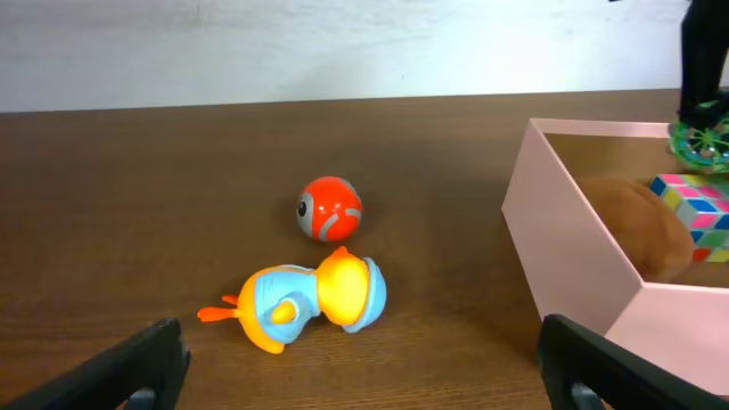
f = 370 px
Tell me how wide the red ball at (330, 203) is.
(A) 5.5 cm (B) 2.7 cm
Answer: (A) 5.5 cm
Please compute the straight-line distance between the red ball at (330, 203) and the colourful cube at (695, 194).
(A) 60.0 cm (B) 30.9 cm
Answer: (B) 30.9 cm
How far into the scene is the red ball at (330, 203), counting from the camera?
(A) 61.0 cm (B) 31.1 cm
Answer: (B) 31.1 cm
